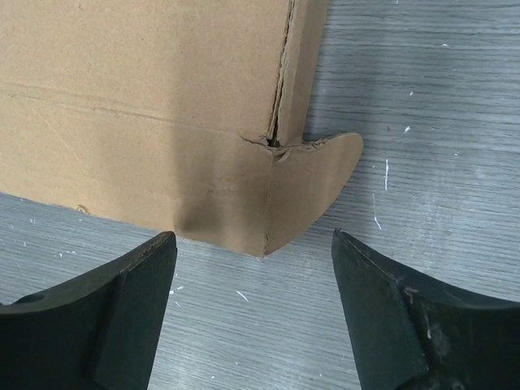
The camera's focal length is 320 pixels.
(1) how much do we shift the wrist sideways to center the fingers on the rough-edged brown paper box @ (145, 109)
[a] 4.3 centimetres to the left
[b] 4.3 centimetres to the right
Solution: [a]
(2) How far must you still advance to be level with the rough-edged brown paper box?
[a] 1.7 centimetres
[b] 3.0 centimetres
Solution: [b]
